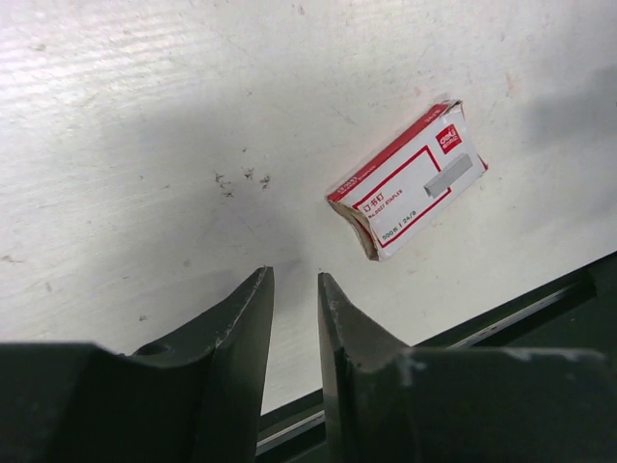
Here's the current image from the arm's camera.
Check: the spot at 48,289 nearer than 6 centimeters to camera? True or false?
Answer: false
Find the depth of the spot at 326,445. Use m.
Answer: 0.214 meters
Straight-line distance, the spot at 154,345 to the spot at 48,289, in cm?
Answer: 9.0 centimeters
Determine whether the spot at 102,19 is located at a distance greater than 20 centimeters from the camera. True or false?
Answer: false
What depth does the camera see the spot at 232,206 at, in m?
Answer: 0.154 meters
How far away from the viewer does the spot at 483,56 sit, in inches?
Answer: 6.8 inches
